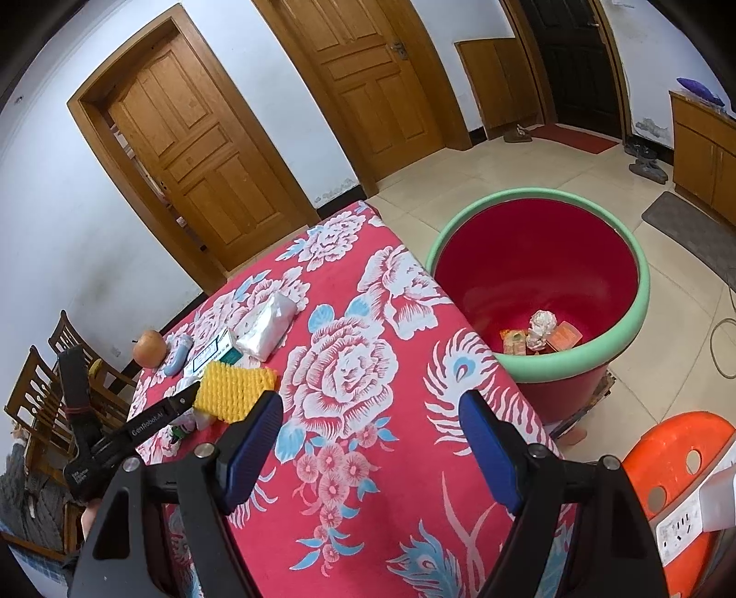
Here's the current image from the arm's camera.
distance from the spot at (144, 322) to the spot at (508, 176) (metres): 2.74
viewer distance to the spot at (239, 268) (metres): 2.06
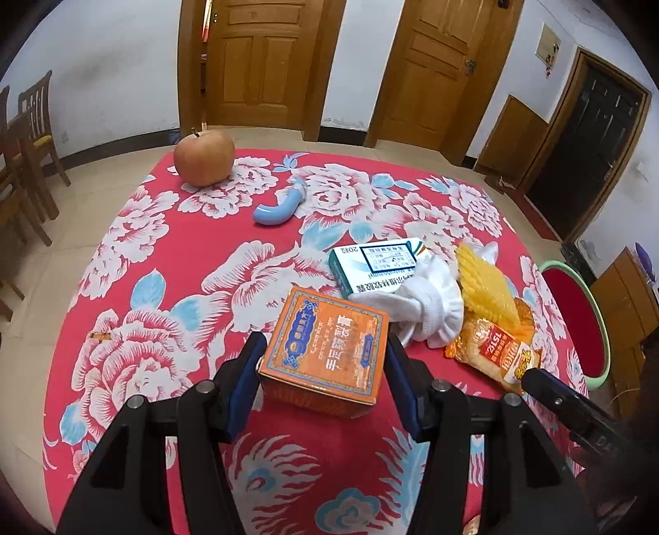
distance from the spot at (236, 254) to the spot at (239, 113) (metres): 1.93
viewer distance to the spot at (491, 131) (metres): 1.67
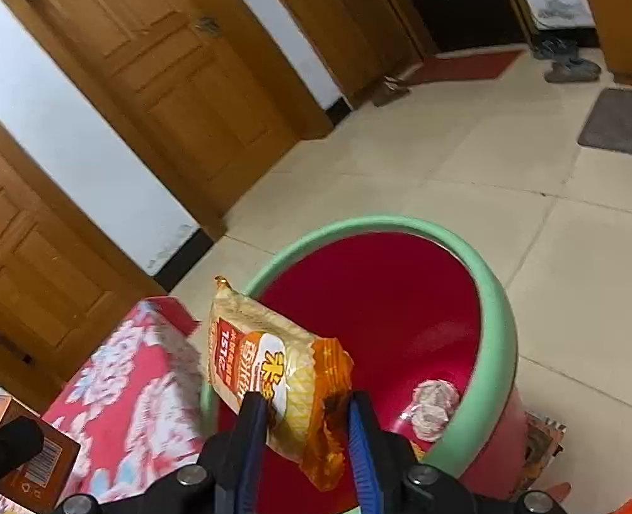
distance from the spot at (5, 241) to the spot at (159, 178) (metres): 0.92
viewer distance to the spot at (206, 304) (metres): 1.58
